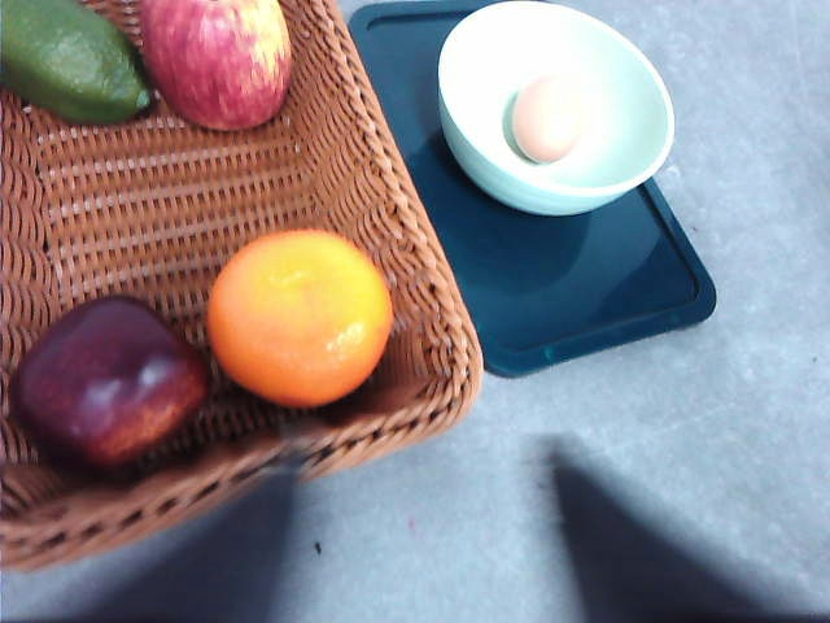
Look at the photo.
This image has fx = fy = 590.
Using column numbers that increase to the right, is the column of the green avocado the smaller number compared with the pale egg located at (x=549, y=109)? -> yes
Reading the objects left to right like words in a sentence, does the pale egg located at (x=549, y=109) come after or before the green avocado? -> after
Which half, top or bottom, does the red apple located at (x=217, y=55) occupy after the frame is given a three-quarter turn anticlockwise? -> top
